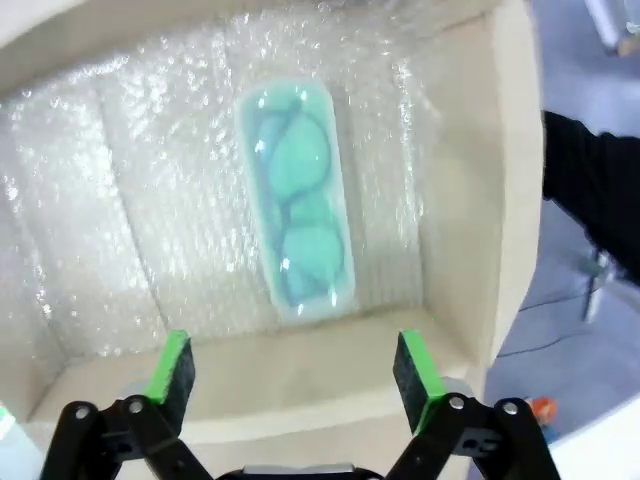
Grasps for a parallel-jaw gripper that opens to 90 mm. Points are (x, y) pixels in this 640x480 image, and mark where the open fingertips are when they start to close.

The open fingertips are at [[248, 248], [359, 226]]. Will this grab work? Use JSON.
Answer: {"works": true}

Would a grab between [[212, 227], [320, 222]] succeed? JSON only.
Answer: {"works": false, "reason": "finger_hits_object"}

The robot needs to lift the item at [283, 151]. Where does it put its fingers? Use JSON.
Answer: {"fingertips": [[238, 212], [357, 194]]}

